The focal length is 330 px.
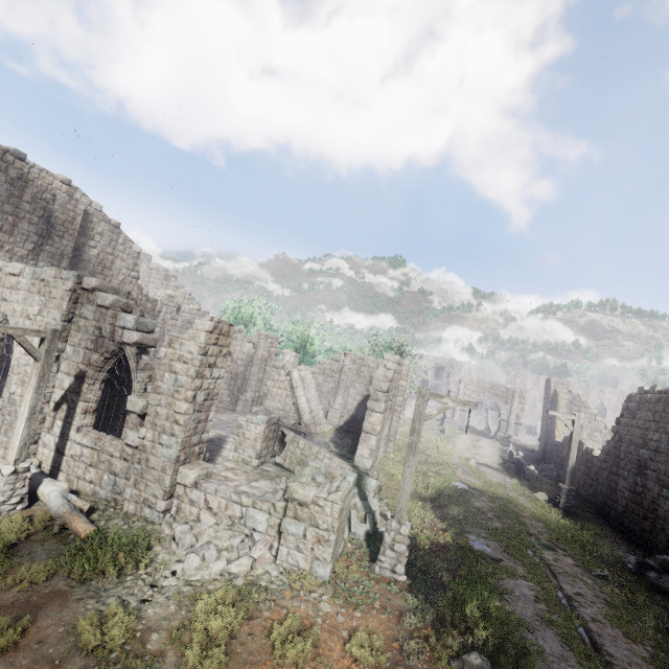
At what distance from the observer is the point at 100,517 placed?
29.0 ft

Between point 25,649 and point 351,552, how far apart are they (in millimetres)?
6668

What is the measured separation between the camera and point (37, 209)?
18203 millimetres

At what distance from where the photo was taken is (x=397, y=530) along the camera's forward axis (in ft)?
28.0

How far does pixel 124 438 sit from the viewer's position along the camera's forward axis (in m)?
9.98

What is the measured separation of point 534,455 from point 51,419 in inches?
1289

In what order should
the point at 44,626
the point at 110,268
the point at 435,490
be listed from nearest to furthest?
the point at 44,626
the point at 435,490
the point at 110,268

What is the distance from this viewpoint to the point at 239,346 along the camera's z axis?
2544cm

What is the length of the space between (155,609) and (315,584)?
10.3 feet

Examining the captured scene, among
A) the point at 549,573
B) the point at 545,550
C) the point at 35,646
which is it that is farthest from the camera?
the point at 545,550

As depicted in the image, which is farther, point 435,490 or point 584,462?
point 584,462

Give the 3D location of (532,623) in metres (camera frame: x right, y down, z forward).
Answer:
(4.50, 6.56, 7.59)

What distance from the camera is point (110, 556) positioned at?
22.6ft

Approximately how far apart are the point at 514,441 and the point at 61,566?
38919mm

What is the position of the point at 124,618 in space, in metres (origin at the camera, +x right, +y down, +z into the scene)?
(-3.55, 4.80, 5.66)

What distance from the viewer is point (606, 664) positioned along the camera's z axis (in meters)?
6.90

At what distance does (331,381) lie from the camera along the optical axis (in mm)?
28359

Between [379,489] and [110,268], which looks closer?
[379,489]

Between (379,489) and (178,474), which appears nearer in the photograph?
(178,474)

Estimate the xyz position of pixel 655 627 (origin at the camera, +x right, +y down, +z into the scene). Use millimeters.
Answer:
(8183, 7464, 8516)

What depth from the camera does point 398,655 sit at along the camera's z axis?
6129mm

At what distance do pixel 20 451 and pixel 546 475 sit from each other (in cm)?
2744

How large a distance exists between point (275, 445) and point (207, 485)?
6.73 metres
